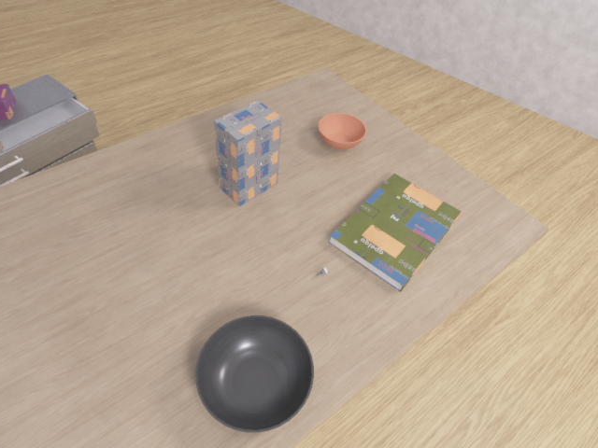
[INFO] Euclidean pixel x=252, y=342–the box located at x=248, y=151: 319 millimetres
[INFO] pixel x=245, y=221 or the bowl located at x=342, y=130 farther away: The bowl located at x=342, y=130
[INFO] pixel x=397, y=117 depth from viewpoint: 2583 millimetres
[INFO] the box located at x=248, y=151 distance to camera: 731 millimetres
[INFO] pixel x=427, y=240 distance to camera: 780 millimetres
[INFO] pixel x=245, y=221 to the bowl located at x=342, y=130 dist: 350 millimetres
